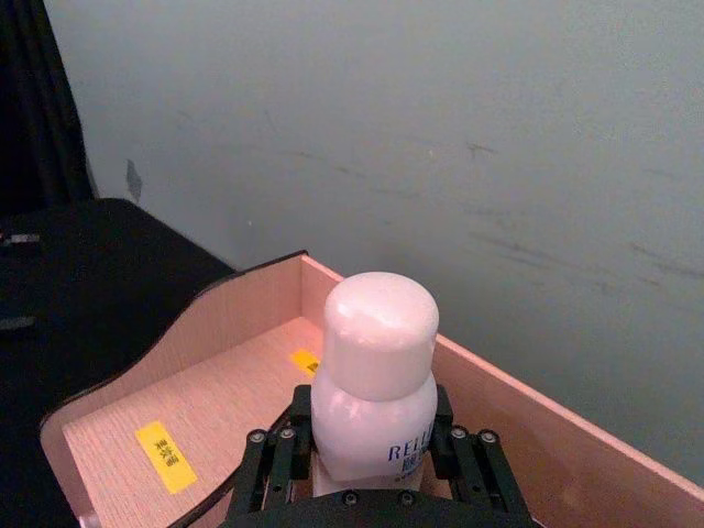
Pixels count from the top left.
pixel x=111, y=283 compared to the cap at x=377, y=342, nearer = cap at x=377, y=342
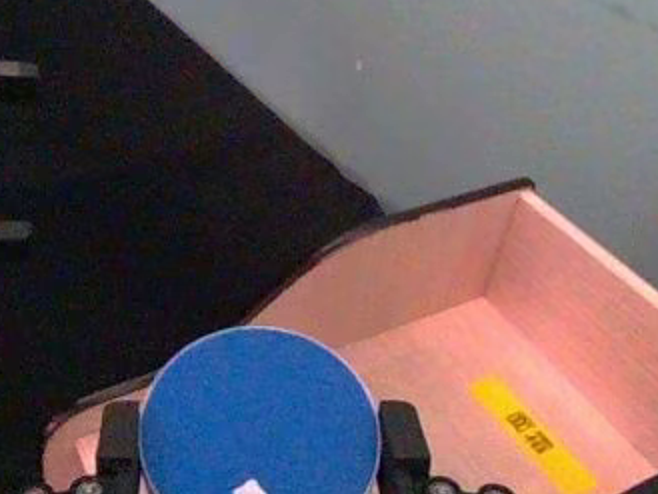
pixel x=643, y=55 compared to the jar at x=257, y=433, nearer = jar at x=257, y=433
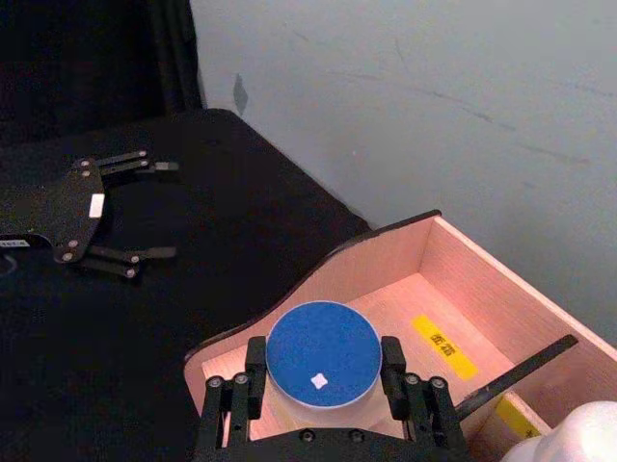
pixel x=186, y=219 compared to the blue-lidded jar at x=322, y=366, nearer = blue-lidded jar at x=322, y=366
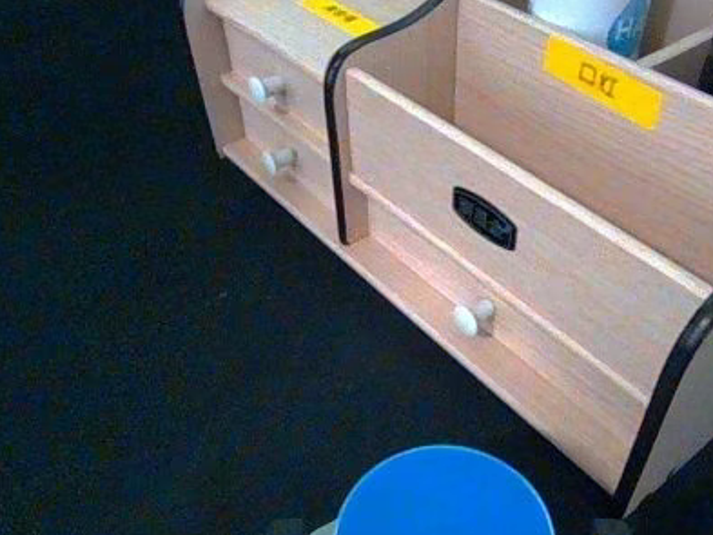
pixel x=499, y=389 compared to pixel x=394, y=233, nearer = pixel x=499, y=389
